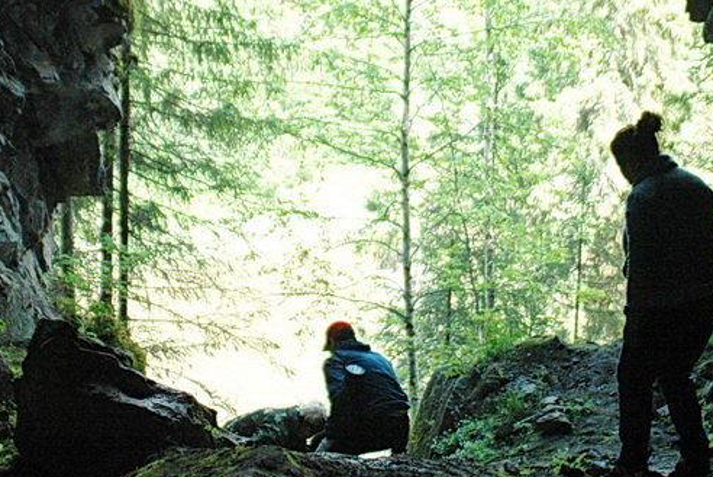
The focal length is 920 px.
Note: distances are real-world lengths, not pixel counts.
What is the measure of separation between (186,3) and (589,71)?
33.3 feet

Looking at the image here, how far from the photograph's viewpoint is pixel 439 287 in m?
17.9

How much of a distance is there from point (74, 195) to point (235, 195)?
127 inches

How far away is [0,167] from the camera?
10889 millimetres

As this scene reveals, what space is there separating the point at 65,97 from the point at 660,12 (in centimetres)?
1336

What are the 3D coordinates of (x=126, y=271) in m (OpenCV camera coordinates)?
(-3.40, 0.47, 13.86)

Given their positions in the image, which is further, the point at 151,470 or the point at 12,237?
the point at 12,237

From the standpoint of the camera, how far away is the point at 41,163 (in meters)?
12.4

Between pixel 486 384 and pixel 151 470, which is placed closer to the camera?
pixel 151 470

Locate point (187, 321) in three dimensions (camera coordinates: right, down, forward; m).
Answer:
(-2.65, 1.27, 14.78)

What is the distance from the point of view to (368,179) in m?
19.4

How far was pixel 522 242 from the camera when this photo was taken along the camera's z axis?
53.6 ft

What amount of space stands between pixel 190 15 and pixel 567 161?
382 inches

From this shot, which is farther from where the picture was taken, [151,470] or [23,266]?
[23,266]

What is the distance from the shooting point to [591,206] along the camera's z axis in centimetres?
2104

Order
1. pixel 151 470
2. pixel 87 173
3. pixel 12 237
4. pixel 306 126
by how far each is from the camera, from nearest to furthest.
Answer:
1. pixel 151 470
2. pixel 12 237
3. pixel 87 173
4. pixel 306 126

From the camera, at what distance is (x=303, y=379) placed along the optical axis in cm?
3316

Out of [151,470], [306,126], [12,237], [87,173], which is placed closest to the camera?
[151,470]

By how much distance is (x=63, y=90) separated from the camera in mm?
11660

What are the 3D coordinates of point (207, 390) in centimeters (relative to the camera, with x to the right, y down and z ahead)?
(-234, 237, 1498)

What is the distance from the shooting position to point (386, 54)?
16.3 m

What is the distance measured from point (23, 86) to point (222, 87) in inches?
172

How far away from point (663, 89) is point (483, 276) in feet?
19.1
